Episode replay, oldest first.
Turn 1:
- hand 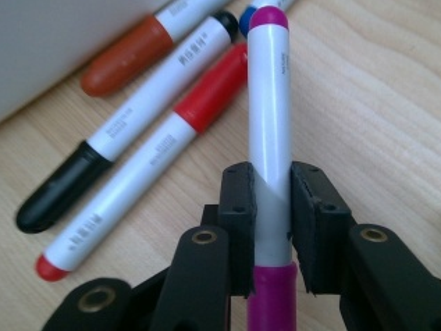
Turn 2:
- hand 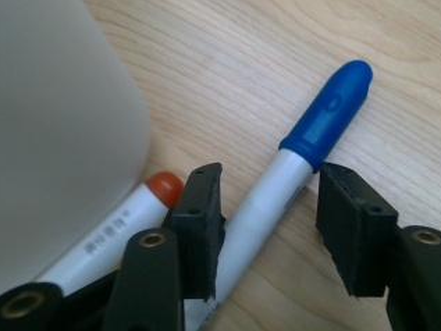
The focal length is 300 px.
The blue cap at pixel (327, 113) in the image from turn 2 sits nine centimetres from the camera.
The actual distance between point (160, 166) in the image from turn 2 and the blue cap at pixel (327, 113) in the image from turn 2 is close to seven centimetres.
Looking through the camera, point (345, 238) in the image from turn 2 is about seven centimetres away.
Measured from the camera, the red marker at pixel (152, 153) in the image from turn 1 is thirteen centimetres away.
